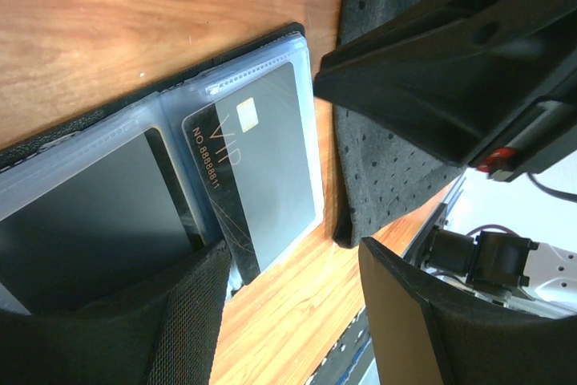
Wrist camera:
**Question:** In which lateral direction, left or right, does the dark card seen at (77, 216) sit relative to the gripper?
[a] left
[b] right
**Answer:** a

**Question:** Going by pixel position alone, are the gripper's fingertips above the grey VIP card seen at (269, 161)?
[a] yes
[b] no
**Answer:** b

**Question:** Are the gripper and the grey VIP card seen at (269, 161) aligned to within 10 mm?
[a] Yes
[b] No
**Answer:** b

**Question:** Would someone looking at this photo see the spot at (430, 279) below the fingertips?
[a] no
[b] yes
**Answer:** b

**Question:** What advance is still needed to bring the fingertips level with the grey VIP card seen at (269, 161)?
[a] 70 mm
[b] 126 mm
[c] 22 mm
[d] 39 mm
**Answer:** c

